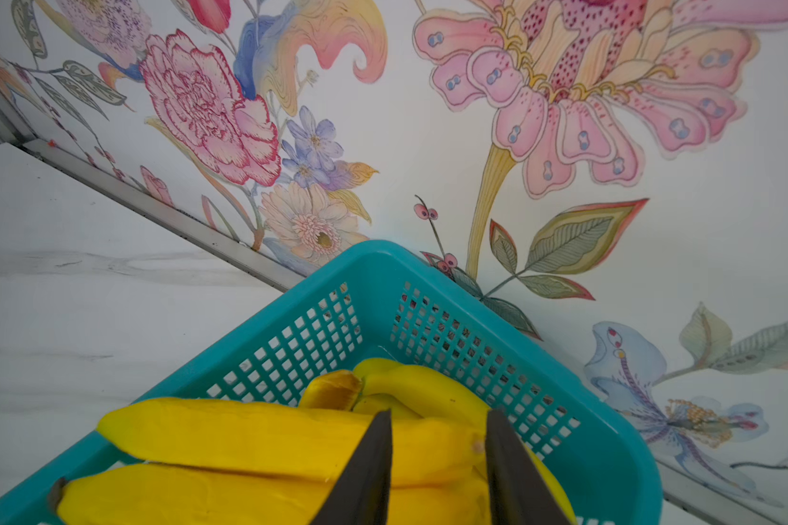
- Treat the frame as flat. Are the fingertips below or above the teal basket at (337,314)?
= below
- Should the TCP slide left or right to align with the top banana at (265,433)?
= left
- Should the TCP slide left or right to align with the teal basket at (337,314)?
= left
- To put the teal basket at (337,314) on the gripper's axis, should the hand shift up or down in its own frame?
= down
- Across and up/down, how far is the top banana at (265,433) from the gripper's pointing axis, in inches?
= left: 3.4, down: 2.3
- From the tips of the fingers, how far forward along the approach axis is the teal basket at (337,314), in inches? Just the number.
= 6.2
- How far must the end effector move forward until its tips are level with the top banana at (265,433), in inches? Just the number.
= 1.6
